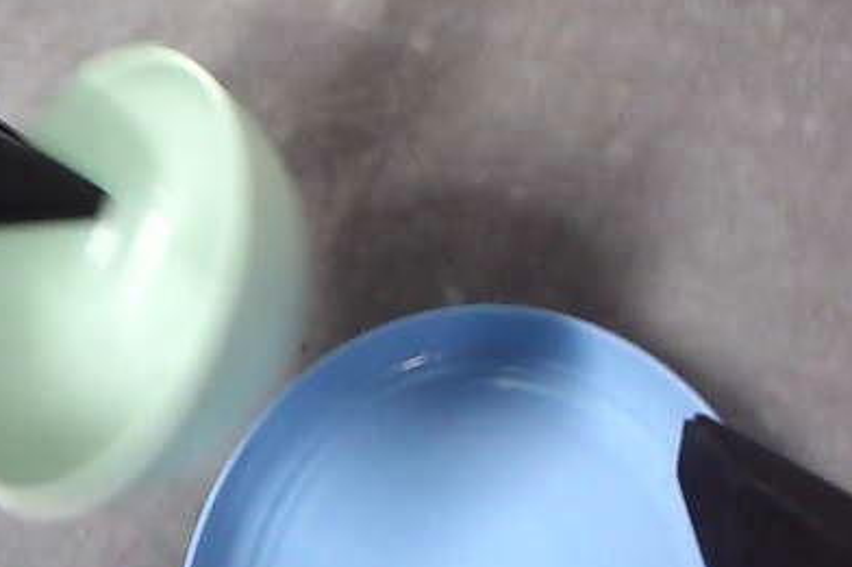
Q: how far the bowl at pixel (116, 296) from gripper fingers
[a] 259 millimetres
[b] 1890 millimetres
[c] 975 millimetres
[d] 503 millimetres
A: [a] 259 millimetres
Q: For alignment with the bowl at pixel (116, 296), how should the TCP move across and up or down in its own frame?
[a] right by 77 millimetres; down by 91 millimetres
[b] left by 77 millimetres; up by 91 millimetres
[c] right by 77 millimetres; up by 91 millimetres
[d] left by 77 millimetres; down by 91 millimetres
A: [d] left by 77 millimetres; down by 91 millimetres
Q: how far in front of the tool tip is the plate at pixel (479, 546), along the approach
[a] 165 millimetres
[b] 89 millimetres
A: [a] 165 millimetres
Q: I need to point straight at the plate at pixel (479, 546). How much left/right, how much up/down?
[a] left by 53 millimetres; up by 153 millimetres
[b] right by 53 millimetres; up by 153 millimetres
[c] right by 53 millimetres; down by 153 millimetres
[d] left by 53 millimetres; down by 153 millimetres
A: [c] right by 53 millimetres; down by 153 millimetres
